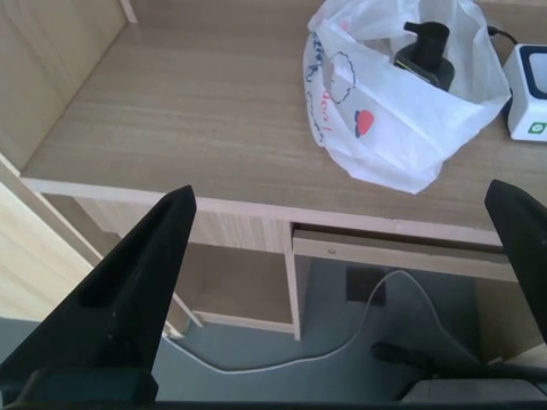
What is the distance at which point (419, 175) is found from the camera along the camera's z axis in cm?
37.0

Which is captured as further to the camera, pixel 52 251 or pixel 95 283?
pixel 52 251

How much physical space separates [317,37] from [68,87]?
0.329m

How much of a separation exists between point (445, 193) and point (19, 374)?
0.415 m

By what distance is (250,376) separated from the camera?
94.4 centimetres

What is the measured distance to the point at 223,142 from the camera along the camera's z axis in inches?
18.28

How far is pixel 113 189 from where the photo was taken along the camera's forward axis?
43.6 centimetres

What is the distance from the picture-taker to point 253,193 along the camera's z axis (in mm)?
418

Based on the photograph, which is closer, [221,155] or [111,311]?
[111,311]

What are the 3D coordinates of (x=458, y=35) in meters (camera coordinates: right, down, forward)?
(0.245, -0.224, 0.482)

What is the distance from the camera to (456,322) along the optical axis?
96.4 centimetres

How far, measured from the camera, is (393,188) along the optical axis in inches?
16.26

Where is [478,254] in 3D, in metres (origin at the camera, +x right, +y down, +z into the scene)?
(0.257, 0.063, 0.452)

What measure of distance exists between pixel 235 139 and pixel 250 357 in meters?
0.690

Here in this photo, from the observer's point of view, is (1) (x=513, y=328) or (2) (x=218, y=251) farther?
(2) (x=218, y=251)

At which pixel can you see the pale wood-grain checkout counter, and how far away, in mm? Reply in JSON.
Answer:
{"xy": [192, 114], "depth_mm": 495}

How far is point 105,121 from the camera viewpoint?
496 millimetres

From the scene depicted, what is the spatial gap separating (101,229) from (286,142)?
333 millimetres
